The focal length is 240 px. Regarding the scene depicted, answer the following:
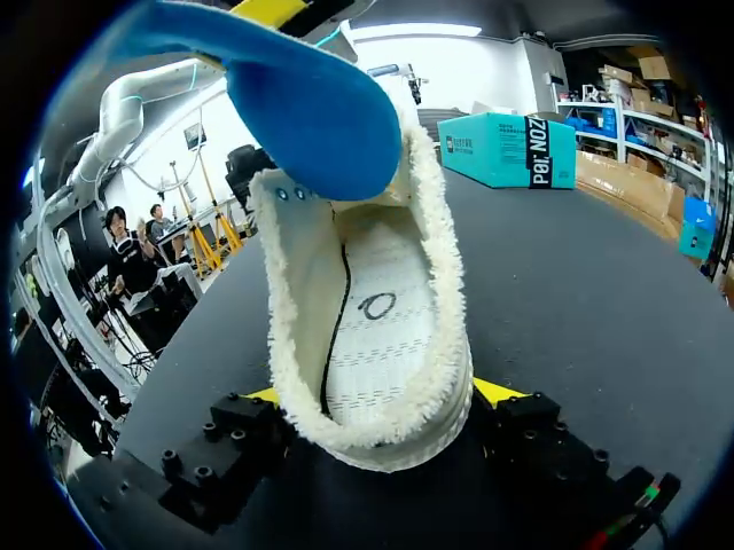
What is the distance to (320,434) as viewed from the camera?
0.056 metres

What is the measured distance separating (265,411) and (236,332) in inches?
5.02

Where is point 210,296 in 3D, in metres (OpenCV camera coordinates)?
(-0.204, 0.005, 0.235)

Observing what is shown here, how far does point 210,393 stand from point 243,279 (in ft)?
0.522

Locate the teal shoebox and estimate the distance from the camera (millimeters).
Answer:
(510,148), 332 millimeters

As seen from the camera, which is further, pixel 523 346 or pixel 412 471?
pixel 523 346

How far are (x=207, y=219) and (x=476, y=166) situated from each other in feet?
11.924

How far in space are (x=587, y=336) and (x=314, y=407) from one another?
0.156 meters

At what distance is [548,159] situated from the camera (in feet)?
1.106

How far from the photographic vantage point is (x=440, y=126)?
55.1 centimetres

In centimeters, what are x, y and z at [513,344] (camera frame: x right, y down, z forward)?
(7.5, 3.0, 12.1)

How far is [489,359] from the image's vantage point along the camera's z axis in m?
0.118

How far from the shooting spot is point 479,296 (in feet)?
0.524

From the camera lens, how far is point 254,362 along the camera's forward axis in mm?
143

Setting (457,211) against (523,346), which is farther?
(457,211)

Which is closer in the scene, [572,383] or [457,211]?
[572,383]

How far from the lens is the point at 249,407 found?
0.069 metres

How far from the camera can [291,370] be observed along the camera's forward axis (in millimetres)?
69
